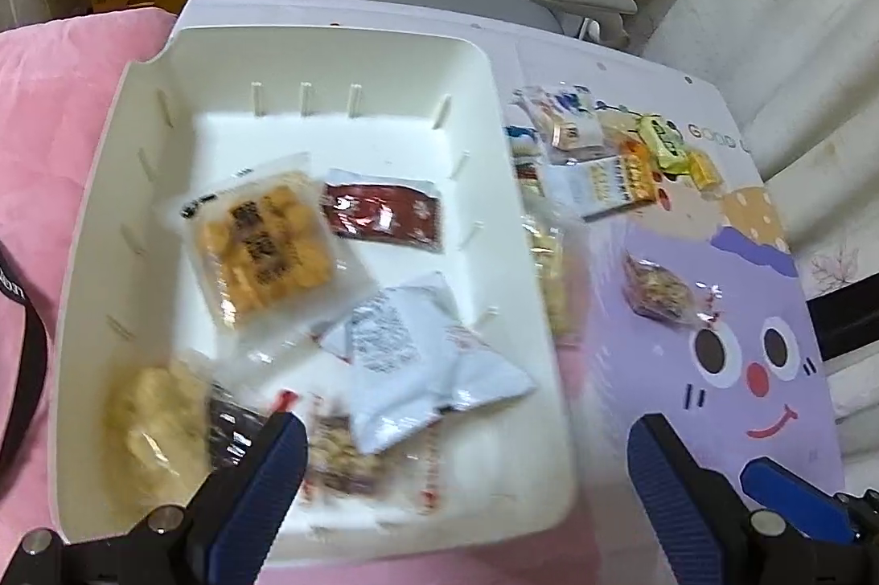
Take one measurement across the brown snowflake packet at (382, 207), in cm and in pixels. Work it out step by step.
Physical size ≈ 4.5 cm
Endpoints: (378, 241), (387, 177)
Apparent size = √((387 − 378)² + (241 − 177)²) = 65 px
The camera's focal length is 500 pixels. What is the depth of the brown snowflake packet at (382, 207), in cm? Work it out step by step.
Depth = focal length × physical size / apparent size = 500 × 4.5 / 65 = 34.6 cm
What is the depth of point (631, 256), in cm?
39.2
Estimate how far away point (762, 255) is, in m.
0.464
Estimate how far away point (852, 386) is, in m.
0.399
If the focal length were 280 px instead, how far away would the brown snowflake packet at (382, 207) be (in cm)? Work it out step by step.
Depth = focal length × physical size / apparent size = 280 × 4.5 / 65 = 19.4 cm
